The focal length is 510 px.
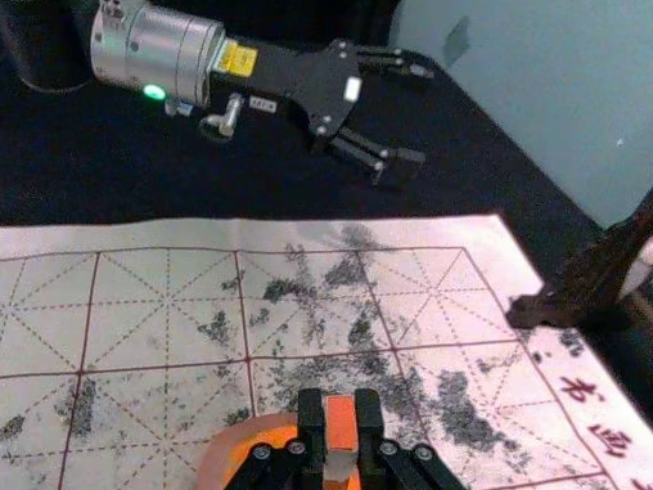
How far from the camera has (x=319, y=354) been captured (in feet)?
1.086

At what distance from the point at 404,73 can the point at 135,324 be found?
25.0cm

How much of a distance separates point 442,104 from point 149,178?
15.75 inches

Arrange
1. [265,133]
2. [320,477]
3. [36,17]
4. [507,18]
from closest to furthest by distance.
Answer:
[320,477] < [36,17] < [265,133] < [507,18]

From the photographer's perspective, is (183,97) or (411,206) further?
(411,206)

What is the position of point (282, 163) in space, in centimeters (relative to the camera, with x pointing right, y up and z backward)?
(-4.3, 7.9, -49.3)

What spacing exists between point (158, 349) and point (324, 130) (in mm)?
171

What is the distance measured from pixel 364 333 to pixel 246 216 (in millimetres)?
146

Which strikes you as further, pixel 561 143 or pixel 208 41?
pixel 561 143

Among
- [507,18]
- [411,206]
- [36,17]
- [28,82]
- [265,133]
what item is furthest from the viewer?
[507,18]

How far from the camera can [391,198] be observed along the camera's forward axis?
0.478m

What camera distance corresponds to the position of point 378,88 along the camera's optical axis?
2.206ft

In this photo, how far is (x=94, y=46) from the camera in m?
0.310

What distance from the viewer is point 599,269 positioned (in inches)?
13.68

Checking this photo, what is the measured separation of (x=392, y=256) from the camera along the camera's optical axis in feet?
1.368

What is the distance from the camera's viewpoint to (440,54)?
781mm

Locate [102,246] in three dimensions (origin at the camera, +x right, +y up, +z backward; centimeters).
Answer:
(-16.7, -0.1, -37.1)

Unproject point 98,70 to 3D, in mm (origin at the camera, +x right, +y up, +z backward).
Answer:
(-147, 113, -320)

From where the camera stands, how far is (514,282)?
41.5 centimetres

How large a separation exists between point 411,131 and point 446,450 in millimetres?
388

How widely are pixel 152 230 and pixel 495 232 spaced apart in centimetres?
29.8

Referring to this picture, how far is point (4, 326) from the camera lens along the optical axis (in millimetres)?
308

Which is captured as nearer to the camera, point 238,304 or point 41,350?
point 41,350
